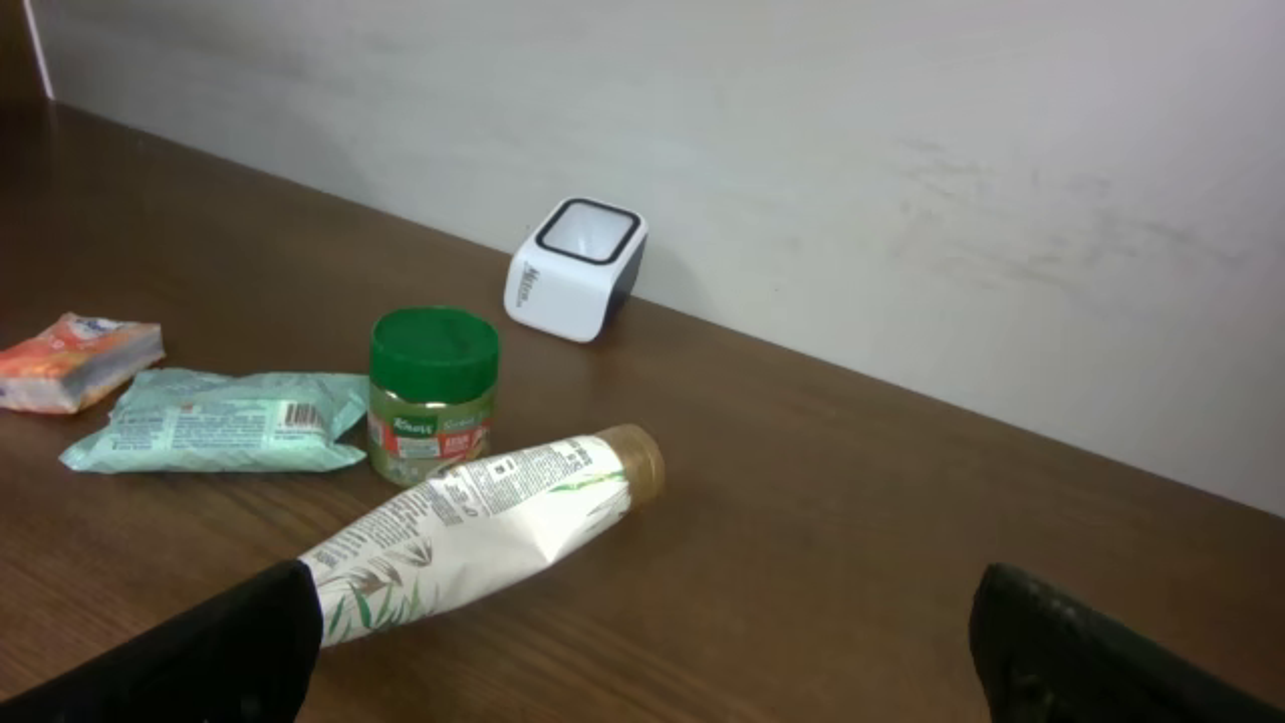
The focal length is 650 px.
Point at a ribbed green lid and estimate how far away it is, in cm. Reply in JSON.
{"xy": [434, 344], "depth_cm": 33.3}
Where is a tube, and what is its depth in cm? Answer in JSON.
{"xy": [502, 515], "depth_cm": 30.3}
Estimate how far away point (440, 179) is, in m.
0.702
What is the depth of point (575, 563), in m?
0.336
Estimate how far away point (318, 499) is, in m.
0.338
